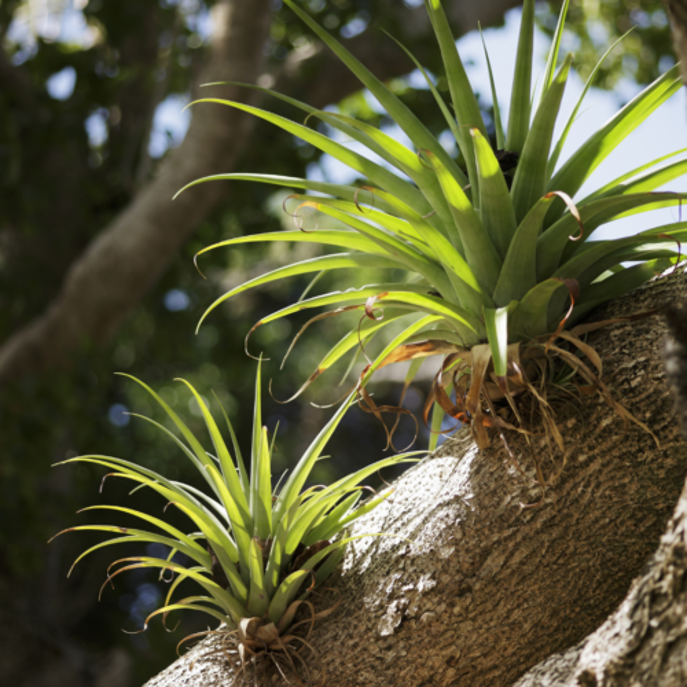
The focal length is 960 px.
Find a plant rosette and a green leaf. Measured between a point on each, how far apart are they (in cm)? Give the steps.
Plant rosette: at (243, 535), depth ~ 82.2 cm
Green leaf: at (337, 153), depth ~ 79.0 cm
Difference in the image plane ~ 33.1 cm
Depth difference = 82.2 - 79.0 = 3.2 cm
Total distance = sqrt(difference in the image plane**2 + depth difference**2) = sqrt(33.1**2 + 3.2**2) = 33.3 cm
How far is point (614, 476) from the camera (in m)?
0.73
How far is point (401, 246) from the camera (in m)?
0.77
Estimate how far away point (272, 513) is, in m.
0.85
